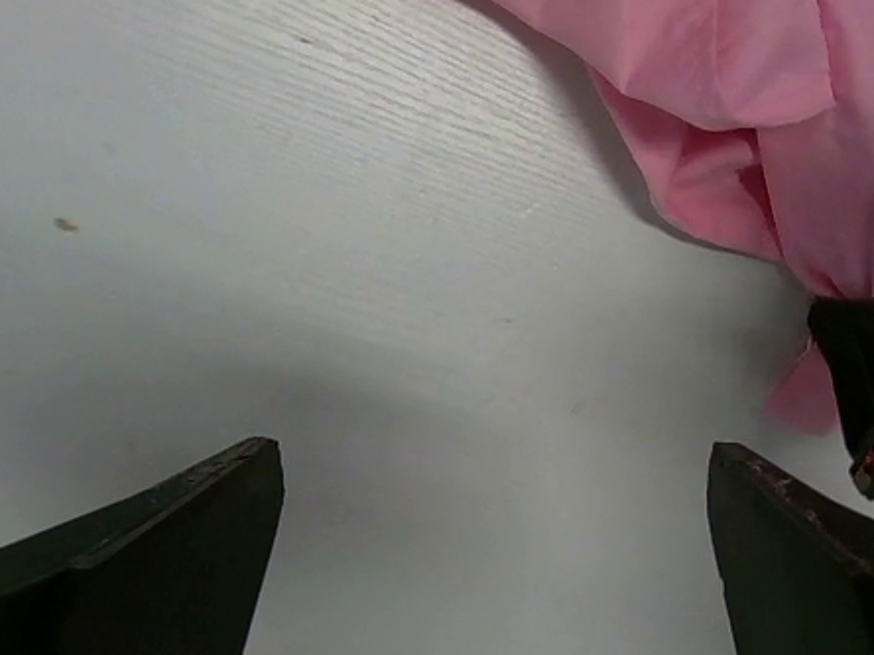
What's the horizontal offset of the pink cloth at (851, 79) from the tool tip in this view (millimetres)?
To line the gripper up with the pink cloth at (851, 79), it needs to move 125 millimetres right.
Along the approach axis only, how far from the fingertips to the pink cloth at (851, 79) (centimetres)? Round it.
Ignoring sideways offset, the pink cloth at (851, 79) is ahead of the fingertips along the tool axis by 18 centimetres.
